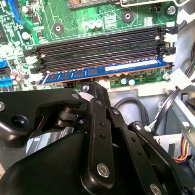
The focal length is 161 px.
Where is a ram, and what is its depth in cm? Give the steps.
Pixel: (99, 71)
Opposite edges: (39, 80), (164, 61)
Size in pixels = sqrt((164 - 39)^2 + (80 - 61)^2) = 126 px
Physical size ≈ 13.5 cm
Depth = focal length * physical size / size in pixels = 161 * 13.5 / 126 = 17.2 cm
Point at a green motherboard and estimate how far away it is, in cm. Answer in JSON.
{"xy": [62, 16], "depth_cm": 16.9}
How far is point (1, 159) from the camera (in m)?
0.062
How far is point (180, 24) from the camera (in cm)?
16.1
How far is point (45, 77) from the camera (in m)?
0.182
